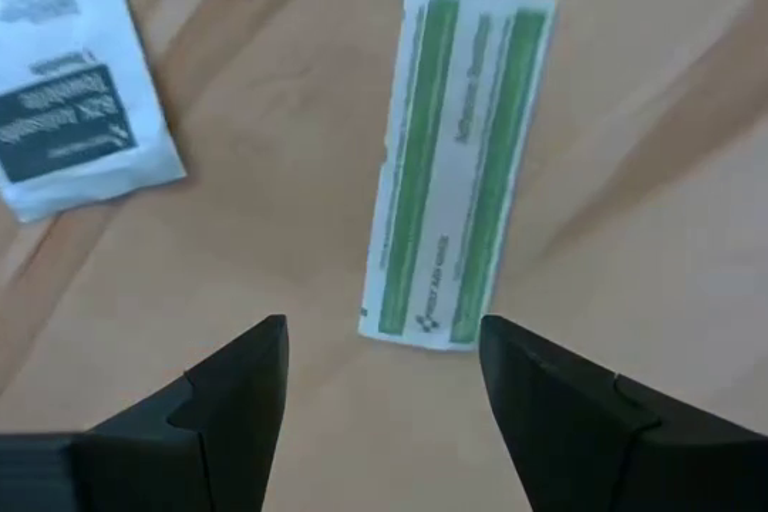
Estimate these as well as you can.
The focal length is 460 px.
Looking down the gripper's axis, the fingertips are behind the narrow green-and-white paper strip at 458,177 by 0.02 metres.
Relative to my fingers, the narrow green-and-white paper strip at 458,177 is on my right.
